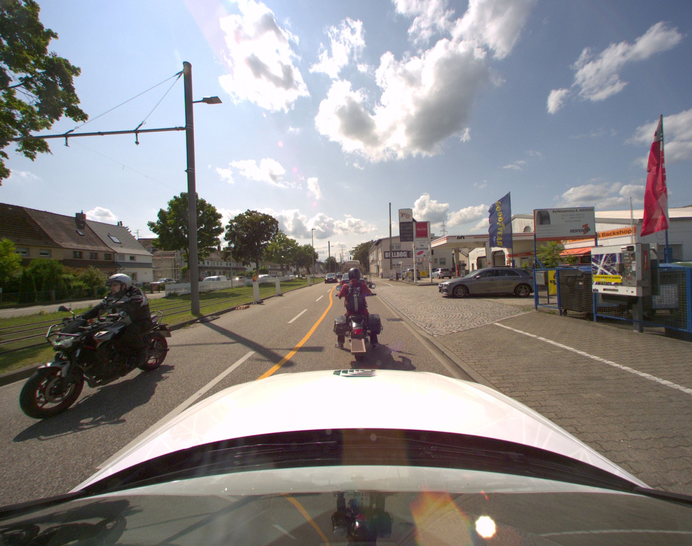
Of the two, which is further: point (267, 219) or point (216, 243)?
point (267, 219)

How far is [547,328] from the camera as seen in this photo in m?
5.83

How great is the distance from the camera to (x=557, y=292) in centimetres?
730

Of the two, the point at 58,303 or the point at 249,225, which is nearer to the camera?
the point at 58,303

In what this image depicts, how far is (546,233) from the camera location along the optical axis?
27.0 feet

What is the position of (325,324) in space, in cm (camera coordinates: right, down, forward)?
(-76, 156, 772)

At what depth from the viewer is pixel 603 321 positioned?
21.7ft

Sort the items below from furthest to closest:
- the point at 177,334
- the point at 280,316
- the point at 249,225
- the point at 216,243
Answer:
the point at 249,225, the point at 216,243, the point at 280,316, the point at 177,334

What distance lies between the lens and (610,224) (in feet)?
73.6

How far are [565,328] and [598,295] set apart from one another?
130cm

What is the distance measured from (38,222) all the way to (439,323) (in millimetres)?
45839

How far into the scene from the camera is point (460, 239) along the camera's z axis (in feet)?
92.9

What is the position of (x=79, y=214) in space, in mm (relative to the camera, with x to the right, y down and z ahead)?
(-37768, -7801, 36084)

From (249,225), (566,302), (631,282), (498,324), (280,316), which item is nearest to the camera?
(631,282)

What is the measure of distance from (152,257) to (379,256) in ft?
140

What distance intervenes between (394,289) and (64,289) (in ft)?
87.5

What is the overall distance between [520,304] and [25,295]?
3118 centimetres

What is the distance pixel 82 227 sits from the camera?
35535mm

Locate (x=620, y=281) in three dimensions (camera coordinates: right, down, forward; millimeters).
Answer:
(5524, 207, 5313)

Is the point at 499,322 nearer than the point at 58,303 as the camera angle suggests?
Yes

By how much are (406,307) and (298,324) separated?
471 centimetres

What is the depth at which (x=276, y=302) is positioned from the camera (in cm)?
1415

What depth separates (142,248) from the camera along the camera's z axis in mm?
42935
